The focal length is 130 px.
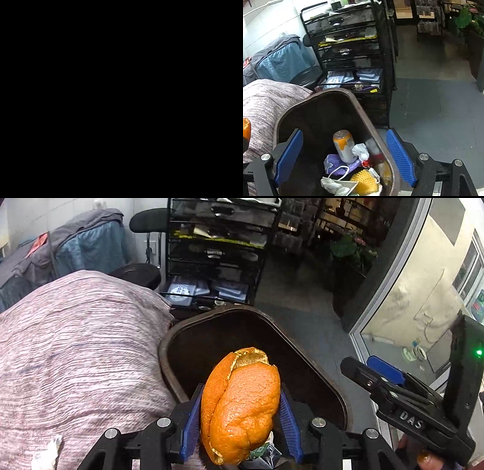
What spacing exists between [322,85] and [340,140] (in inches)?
16.04

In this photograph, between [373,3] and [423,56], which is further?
[423,56]

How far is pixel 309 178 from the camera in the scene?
0.306m

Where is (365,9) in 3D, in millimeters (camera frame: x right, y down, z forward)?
(20, -338, 430)

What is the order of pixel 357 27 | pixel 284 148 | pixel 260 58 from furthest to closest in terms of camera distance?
1. pixel 260 58
2. pixel 357 27
3. pixel 284 148

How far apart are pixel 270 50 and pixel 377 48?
0.824 m

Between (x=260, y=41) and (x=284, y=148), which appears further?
(x=260, y=41)

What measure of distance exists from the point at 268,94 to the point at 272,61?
2.147ft

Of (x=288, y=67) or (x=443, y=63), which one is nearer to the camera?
(x=288, y=67)

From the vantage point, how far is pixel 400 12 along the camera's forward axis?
3.262 meters

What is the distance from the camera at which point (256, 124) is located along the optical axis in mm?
220

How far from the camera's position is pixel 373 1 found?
1.315 ft

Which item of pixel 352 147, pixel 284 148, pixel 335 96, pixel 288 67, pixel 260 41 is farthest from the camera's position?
pixel 260 41

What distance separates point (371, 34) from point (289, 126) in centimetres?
46.2

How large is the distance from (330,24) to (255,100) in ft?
1.386

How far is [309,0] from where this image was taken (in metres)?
0.832

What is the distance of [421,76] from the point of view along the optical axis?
53.79 inches

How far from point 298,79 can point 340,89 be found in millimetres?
711

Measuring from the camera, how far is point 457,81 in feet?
3.858

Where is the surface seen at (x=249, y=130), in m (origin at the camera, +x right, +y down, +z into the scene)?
(-0.138, 0.042, 0.115)

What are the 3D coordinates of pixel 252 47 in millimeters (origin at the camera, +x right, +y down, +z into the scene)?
(-1647, -775, 1383)

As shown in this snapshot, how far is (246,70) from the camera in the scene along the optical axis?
0.646 meters

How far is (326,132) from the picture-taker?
40.0cm
